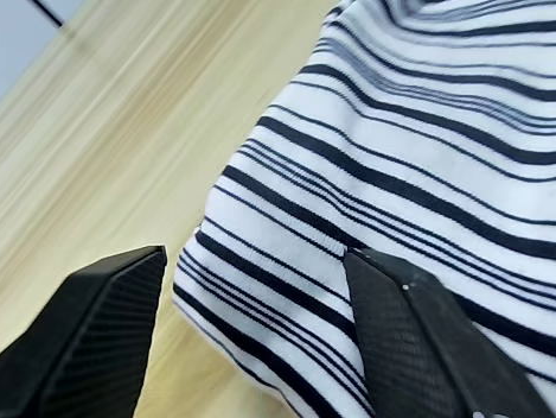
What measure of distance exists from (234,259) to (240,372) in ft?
0.12

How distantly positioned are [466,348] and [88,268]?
0.234 ft

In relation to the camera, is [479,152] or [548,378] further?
[479,152]

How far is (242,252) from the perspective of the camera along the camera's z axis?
0.11m

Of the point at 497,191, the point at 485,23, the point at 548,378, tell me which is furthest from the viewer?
the point at 485,23

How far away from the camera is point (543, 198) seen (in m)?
0.09

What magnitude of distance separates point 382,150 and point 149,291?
8.4 cm

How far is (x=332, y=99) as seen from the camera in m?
0.13

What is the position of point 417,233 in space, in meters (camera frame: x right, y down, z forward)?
(0.040, 0.007, 0.103)

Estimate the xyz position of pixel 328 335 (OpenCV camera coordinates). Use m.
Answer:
(0.014, 0.034, 0.096)

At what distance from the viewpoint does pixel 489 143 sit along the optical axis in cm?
10.9

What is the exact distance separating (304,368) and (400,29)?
5.21 inches

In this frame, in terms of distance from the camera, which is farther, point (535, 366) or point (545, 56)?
point (545, 56)

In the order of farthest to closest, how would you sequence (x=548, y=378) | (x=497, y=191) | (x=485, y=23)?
(x=485, y=23)
(x=497, y=191)
(x=548, y=378)

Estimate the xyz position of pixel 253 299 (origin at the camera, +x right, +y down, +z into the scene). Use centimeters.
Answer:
(-0.8, 2.8, 10.7)

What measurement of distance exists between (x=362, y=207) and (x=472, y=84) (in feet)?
0.18

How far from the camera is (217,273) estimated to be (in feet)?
0.37

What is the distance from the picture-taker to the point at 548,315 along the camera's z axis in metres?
0.08

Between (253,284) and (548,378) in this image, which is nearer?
(548,378)

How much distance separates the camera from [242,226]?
0.12 m

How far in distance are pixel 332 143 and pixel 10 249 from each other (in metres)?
0.23

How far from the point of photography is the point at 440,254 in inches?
3.85

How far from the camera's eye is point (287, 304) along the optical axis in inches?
4.08
